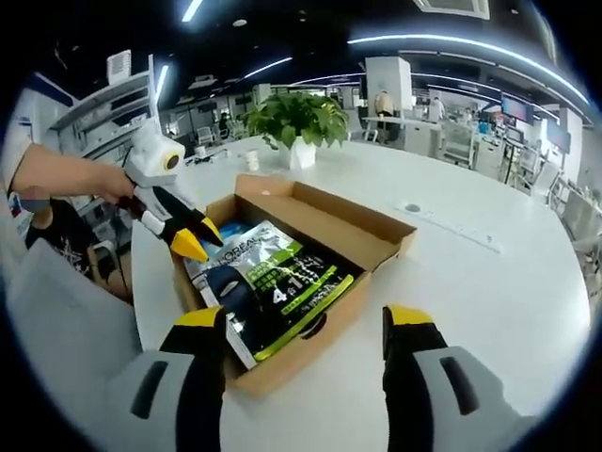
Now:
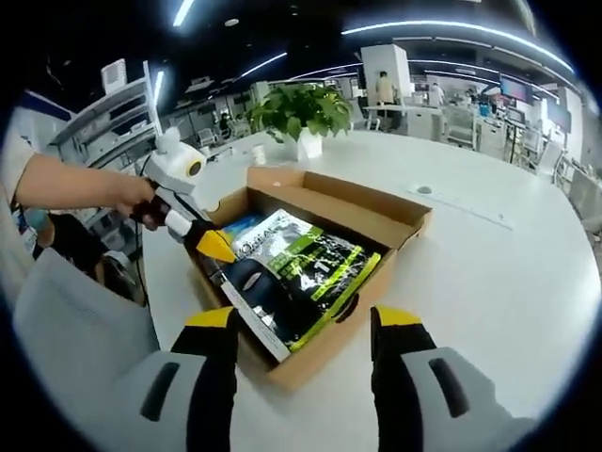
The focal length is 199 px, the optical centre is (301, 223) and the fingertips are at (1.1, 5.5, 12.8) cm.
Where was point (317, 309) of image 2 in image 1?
[284, 323]
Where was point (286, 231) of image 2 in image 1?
[268, 242]
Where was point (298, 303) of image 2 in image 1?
[268, 315]
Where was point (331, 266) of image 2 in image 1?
[304, 283]
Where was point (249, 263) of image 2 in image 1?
[229, 270]
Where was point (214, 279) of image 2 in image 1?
[196, 283]
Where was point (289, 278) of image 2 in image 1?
[263, 289]
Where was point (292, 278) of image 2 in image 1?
[266, 290]
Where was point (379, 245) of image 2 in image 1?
[354, 266]
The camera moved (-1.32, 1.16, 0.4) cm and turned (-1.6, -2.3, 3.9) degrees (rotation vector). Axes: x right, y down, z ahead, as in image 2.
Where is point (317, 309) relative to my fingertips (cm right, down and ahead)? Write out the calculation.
Same point in image 1: (284, 323)
Lens distortion: too large to triangulate
Estimated depth ~ 15.7 cm
Right of the camera ~ 1.4 cm
Down from the camera ~ 7.3 cm
Offset = (right, down, depth) - fingertips = (1.4, 7.3, 15.7) - (1.1, 5.5, 12.8) = (0.3, 1.8, 2.9) cm
Between the fingers? no
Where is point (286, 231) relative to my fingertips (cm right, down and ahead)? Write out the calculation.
Same point in image 1: (268, 242)
Lens distortion: small
With the camera's turn undone = (268, 242) rotated by (1.6, 2.3, -3.9) degrees = (277, 238)
Shift in x = 277 - 286 = -9 px, too small to triangulate
Estimated depth ~ 24.8 cm
Right of the camera = (x - centre x) * depth / focal length = (286 - 301) * 24.8 / 199 = -1.9 cm
Down from the camera = (y - centre y) * depth / focal length = (231 - 223) * 24.8 / 199 = 1.0 cm
Offset = (right, down, depth) - fingertips = (-1.9, 1.0, 24.8) - (1.1, 5.5, 12.8) = (-3.0, -4.5, 12.0) cm
Between the fingers? no
